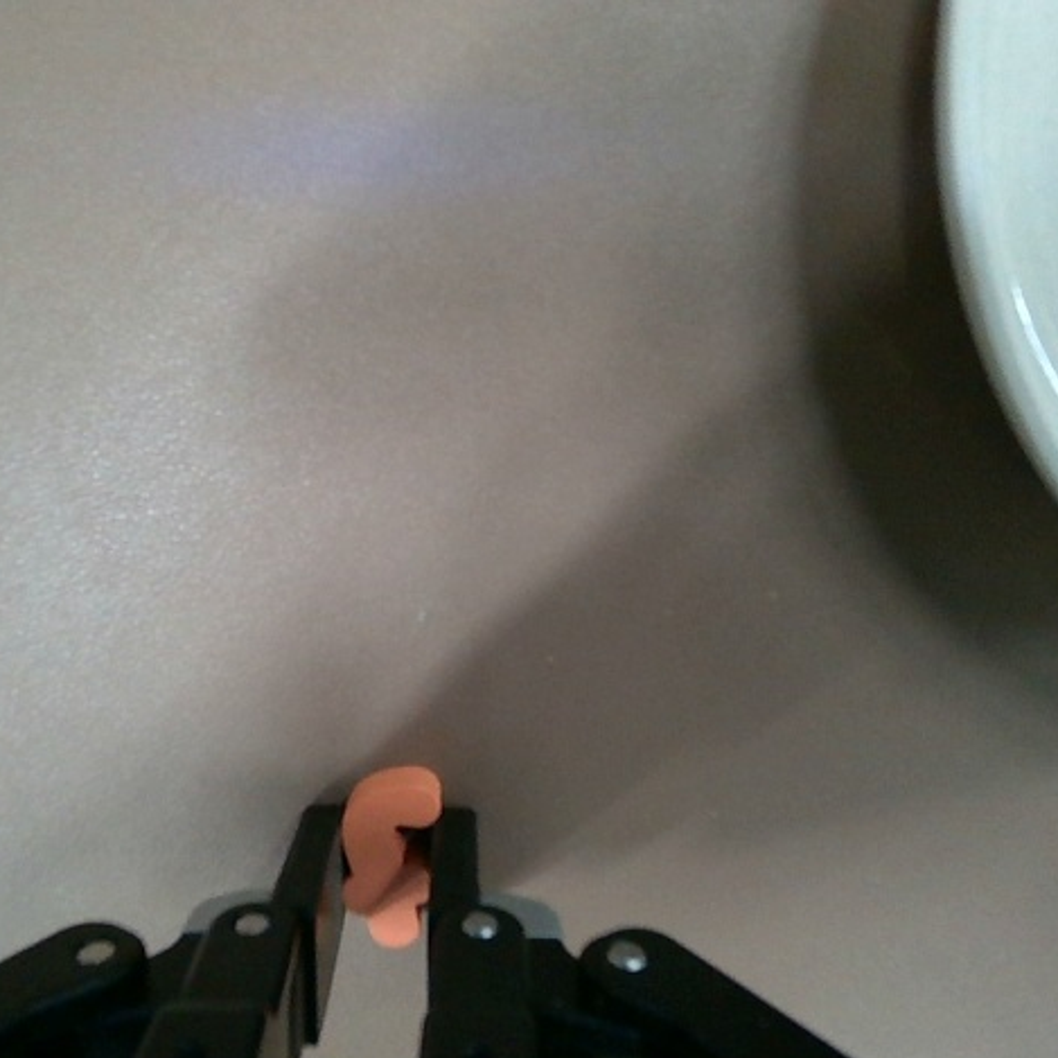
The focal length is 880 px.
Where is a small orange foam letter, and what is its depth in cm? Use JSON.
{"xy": [389, 840], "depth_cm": 15.1}
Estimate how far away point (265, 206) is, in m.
0.137
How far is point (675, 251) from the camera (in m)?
0.137
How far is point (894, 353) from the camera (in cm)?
13.9
